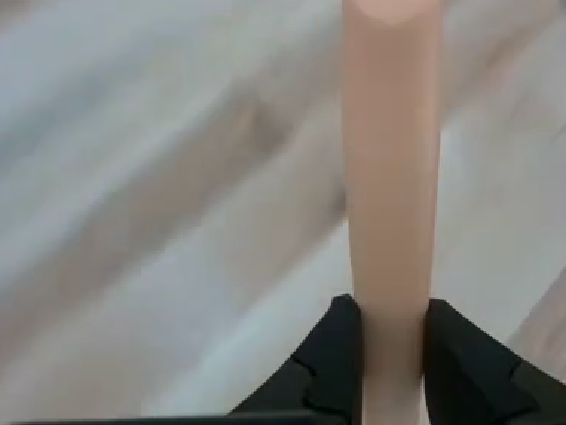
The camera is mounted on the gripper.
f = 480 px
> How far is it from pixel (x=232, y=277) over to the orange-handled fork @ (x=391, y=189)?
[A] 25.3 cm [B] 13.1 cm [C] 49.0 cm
B
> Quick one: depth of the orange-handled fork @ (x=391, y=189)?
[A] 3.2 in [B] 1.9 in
A
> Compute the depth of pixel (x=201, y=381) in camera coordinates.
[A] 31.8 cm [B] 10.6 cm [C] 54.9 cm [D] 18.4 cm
D
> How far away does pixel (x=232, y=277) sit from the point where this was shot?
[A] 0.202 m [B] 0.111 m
A
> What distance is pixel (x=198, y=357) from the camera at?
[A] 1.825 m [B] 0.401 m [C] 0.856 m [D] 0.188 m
D
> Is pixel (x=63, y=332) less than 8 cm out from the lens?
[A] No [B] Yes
A
